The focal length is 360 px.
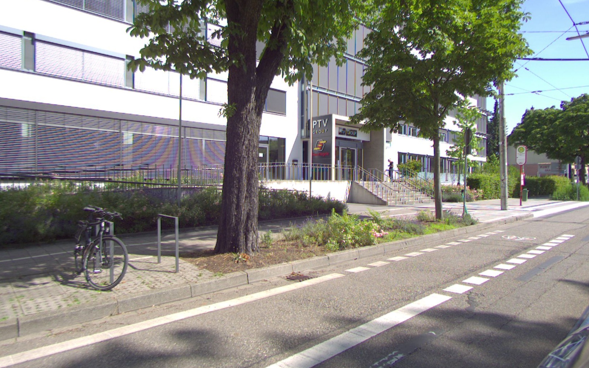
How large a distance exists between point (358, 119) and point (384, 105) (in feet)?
4.69

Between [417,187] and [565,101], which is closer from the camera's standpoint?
[417,187]

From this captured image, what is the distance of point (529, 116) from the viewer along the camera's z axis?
38671 millimetres

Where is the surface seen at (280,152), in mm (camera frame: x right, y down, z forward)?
(-957, -2029, 23594)

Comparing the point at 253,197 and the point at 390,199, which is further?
the point at 390,199

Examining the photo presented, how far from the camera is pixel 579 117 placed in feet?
105

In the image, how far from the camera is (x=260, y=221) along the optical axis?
1220 cm

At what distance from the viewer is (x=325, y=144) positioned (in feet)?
75.4

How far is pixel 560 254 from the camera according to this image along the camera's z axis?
7.83 meters

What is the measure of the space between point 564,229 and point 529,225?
1144mm

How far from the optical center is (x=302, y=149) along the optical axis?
2639 centimetres

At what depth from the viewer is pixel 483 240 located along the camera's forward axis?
9621 mm

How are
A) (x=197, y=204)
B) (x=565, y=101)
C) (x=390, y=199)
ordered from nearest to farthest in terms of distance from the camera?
(x=197, y=204)
(x=390, y=199)
(x=565, y=101)

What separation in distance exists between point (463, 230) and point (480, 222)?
1.99 metres

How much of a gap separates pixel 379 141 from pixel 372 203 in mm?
8131

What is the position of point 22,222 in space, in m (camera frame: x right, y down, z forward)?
(-6.08, 0.83, 7.66)

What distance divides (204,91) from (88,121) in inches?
475

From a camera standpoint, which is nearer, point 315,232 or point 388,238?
point 315,232

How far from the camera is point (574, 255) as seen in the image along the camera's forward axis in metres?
7.68

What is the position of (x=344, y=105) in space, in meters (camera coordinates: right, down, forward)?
(3.73, -5.71, 27.31)

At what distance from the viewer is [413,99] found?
37.7ft

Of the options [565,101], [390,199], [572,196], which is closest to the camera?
[390,199]

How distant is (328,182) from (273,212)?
790 cm
